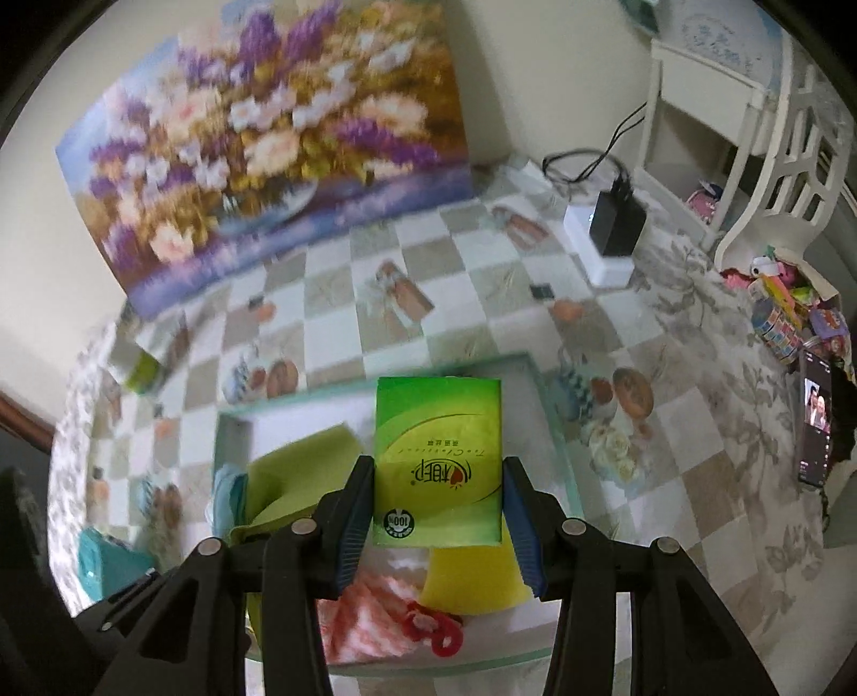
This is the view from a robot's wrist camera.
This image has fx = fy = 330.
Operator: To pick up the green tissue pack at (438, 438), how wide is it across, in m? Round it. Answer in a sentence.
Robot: The green tissue pack at (438, 438) measures 0.04 m across.
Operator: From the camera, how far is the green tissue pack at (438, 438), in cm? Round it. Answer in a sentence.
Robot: The green tissue pack at (438, 438) lies at roughly 11 cm from the camera.
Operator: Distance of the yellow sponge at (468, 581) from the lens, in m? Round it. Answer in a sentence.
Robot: Relative to the camera, the yellow sponge at (468, 581) sits at a depth of 0.19 m.
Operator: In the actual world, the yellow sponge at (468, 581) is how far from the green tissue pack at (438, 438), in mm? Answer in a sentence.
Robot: The 3D distance between the yellow sponge at (468, 581) and the green tissue pack at (438, 438) comes to 136 mm.
